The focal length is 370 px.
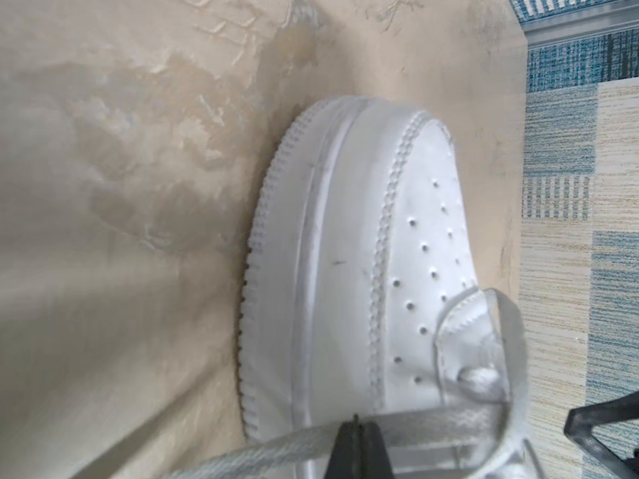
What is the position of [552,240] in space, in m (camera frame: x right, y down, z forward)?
(0.397, 0.002, 0.582)

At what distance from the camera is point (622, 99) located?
502 millimetres

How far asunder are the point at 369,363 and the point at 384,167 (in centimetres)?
5.2

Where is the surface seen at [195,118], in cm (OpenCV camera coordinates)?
(-3.5, -3.3, 11.0)

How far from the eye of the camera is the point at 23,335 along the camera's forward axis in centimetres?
8.3

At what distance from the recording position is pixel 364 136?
113 millimetres

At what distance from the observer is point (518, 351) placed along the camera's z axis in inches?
4.38

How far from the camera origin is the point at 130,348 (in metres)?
0.100

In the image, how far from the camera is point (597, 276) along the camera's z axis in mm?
544

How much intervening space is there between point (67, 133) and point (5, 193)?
1.7cm

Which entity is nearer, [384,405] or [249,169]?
[384,405]

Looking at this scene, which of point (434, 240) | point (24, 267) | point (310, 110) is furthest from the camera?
point (310, 110)

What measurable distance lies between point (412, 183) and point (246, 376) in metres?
0.077

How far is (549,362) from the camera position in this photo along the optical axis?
0.602 metres

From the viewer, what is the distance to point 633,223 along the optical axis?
0.508m

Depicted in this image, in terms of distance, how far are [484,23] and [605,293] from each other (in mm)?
455

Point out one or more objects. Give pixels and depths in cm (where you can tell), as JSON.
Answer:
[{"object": "flat white lace", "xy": [220, 463]}, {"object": "shoe", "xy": [355, 258], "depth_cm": 10.3}]

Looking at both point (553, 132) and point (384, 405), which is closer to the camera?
point (384, 405)
